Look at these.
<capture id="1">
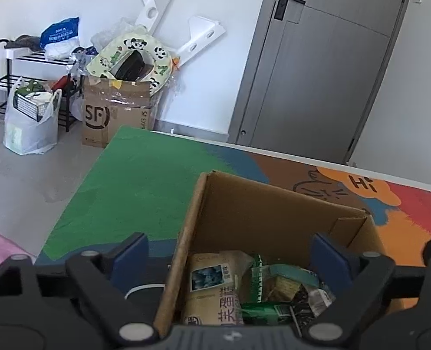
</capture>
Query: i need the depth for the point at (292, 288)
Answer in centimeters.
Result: 25 cm
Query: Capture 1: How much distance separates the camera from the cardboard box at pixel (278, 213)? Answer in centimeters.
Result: 27 cm
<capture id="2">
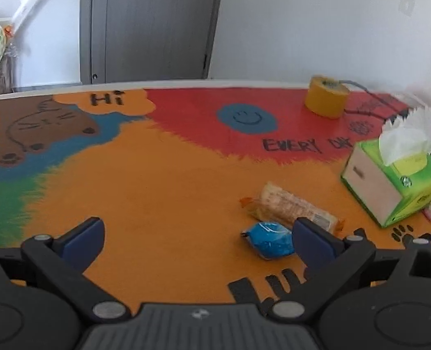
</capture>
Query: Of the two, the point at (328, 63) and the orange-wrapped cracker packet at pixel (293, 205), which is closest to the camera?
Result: The orange-wrapped cracker packet at pixel (293, 205)
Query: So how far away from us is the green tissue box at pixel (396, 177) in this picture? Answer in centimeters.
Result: 30 cm
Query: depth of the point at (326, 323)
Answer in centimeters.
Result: 6 cm
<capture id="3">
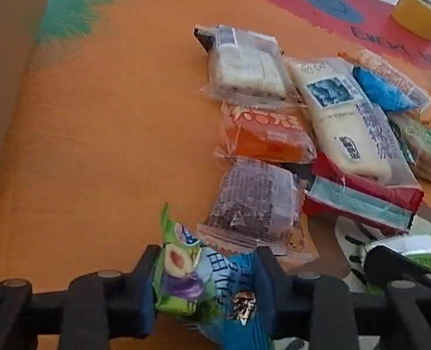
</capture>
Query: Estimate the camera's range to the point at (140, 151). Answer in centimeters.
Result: 22 cm
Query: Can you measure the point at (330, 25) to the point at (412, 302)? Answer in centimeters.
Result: 42 cm
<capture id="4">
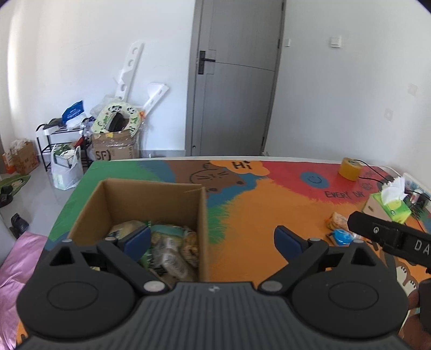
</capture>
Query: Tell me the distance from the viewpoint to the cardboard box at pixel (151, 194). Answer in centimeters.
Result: 28 cm
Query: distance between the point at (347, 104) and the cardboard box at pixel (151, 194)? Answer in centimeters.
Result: 119 cm
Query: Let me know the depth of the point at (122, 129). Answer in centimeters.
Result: 152 cm
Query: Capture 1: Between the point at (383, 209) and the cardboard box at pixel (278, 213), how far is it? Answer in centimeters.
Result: 30 cm
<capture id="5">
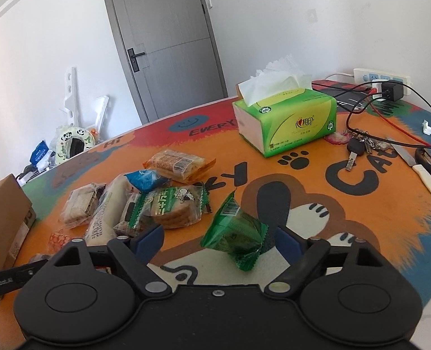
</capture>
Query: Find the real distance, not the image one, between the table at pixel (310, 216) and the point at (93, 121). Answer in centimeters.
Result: 199 cm
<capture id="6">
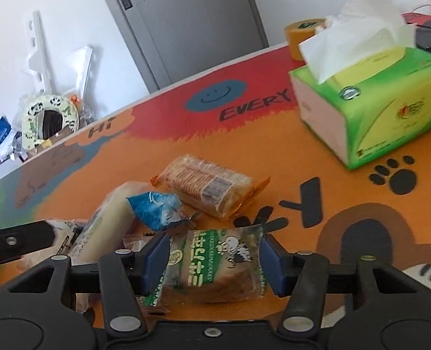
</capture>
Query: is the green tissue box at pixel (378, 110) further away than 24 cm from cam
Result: No
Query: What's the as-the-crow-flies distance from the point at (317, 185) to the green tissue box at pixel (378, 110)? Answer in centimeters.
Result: 8 cm
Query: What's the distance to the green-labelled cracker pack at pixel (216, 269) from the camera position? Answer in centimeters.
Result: 17 cm
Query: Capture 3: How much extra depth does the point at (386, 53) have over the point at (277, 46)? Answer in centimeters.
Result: 16 cm
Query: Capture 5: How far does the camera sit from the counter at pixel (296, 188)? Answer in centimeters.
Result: 21 cm
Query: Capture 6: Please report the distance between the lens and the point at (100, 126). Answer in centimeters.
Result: 50 cm
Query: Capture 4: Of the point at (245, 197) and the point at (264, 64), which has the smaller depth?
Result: The point at (245, 197)
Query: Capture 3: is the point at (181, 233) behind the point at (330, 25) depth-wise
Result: No
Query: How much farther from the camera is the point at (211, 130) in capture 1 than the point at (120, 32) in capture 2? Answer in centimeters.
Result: 40 cm
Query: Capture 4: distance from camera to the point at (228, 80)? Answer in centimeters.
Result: 170 cm
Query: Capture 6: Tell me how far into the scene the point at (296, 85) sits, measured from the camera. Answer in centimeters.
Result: 25 cm
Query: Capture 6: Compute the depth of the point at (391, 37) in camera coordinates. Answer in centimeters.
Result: 20 cm
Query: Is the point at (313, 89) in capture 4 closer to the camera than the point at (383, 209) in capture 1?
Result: No
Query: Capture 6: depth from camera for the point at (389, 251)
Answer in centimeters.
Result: 16 cm
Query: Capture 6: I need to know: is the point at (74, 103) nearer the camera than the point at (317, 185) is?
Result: No
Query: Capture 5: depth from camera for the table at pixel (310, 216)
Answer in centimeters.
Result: 18 cm
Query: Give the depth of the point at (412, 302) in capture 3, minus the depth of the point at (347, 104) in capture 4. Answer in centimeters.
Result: -84 cm
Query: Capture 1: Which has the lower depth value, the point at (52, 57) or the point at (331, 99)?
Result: The point at (52, 57)
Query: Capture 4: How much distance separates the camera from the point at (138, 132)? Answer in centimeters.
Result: 159 cm
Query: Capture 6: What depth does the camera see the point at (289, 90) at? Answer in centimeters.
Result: 36 cm
